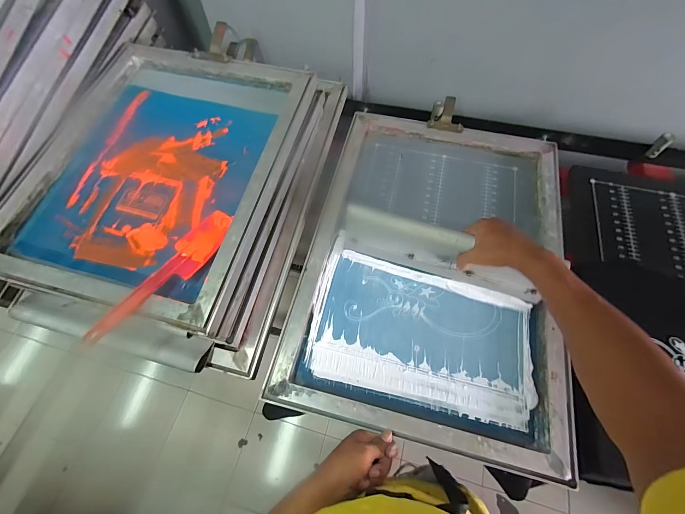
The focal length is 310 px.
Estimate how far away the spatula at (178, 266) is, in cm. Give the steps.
Endpoints: (93, 342), (224, 212)
Real span ~ 27.2 cm
Apparent span = sqrt((224 - 93)**2 + (342 - 212)**2) = 185 px
Depth = focal length * real span / apparent span = 310 * 27.2 / 185 = 45.6 cm
